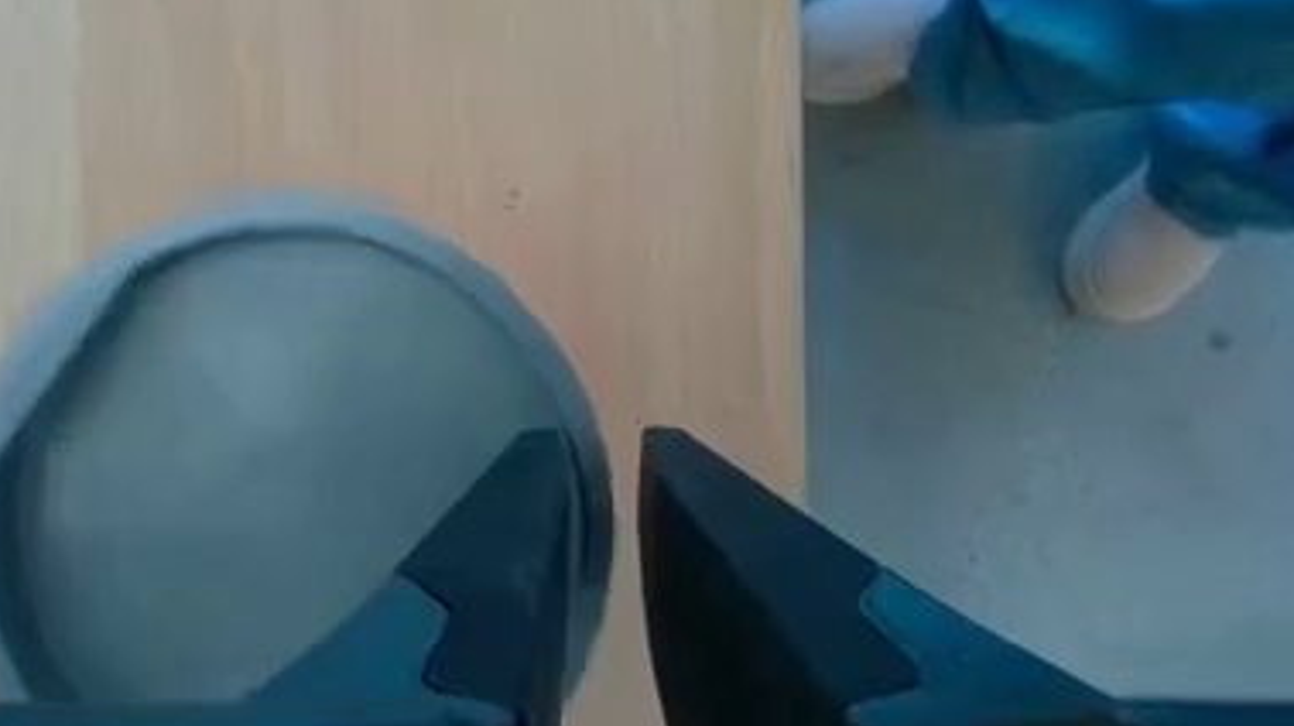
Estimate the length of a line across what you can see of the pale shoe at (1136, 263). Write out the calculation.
Physical size ≈ 12.1 cm
Opposite edges: (1083, 217), (1178, 300)
Size in pixels = √((1178 − 1083)² + (300 − 217)²) = 126 px
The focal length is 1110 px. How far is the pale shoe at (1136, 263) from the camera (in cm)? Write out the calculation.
Distance from the camera = focal length × physical size / size in pixels = 1110 × 12.1 / 126 = 106.6 cm
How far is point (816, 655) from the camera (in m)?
0.063
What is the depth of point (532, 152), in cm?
16.9
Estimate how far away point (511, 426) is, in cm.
11.3
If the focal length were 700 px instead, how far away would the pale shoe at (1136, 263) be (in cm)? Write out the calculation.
Distance from the camera = focal length × physical size / size in pixels = 700 × 12.1 / 126 = 67.2 cm
